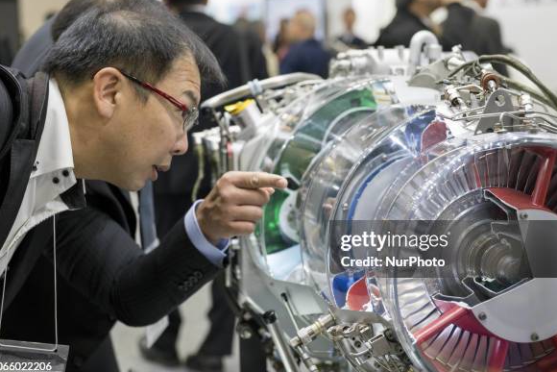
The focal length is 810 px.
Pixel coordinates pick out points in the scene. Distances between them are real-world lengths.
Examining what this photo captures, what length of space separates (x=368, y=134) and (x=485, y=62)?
0.25 m

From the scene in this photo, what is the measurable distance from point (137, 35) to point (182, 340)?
75.7 inches

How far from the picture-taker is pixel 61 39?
1255 millimetres

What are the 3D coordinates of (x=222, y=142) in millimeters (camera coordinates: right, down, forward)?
(-108, -83, 1544)

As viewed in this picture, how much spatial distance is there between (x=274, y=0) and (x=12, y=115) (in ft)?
22.7

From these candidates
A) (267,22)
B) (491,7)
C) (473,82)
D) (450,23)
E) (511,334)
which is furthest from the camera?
(267,22)

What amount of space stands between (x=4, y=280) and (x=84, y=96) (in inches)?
12.9

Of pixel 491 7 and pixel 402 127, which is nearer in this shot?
pixel 402 127

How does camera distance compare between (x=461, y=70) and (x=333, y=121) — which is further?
(x=333, y=121)

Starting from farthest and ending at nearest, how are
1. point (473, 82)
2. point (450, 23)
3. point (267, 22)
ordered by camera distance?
point (267, 22) > point (450, 23) > point (473, 82)

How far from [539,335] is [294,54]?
3.66 m

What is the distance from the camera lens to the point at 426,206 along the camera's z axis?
94cm

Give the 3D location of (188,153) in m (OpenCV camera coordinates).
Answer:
(-0.28, -0.10, 2.49)

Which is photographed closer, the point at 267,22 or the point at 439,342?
the point at 439,342

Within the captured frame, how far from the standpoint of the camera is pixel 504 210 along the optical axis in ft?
3.09

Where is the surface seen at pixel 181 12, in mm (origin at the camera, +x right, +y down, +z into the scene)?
(-333, -594, 2751)

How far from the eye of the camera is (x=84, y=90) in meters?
1.19

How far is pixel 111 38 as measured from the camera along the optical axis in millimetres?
1192

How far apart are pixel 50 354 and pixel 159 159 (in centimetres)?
34

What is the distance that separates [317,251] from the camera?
123 centimetres

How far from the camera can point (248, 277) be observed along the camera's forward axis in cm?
142

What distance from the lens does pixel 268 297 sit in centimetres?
137

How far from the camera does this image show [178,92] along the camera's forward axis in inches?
48.0
